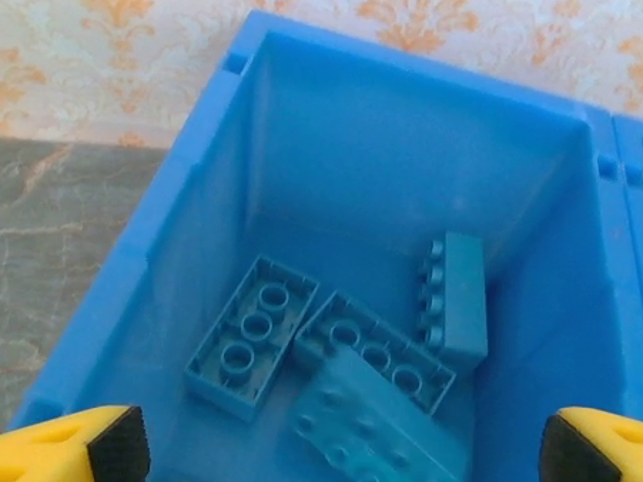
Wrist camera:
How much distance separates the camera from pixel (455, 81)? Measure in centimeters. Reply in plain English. Relative to the camera, pixel (455, 81) sits at a depth of 21.6 centimeters.
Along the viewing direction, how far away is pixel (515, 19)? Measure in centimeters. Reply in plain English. The z-distance from the camera to pixel (515, 19) is 27.3 centimeters.
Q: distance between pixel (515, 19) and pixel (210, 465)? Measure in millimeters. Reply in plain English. The vector from pixel (515, 19) to pixel (210, 465) has a length of 248 millimeters.
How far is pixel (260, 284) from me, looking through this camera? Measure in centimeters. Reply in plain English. Relative to the camera, pixel (260, 284) sits at a depth of 25.5 centimeters.
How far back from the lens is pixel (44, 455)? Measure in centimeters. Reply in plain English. Relative to the camera, pixel (44, 455) sits at a depth of 7.3 centimeters.
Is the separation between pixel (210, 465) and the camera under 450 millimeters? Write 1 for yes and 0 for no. 1
